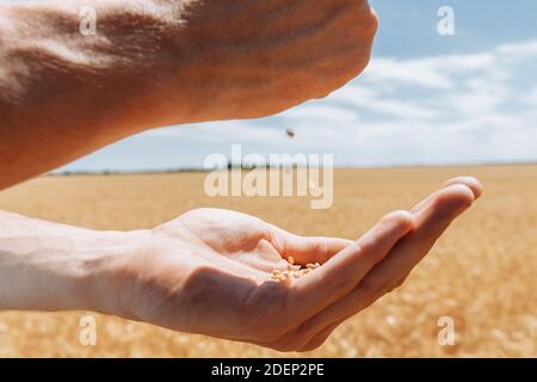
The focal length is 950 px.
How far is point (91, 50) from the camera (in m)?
0.335
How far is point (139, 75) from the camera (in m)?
0.336
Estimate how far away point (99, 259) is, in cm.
43.4
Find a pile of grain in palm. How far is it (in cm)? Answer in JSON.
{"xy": [294, 270], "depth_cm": 44.6}
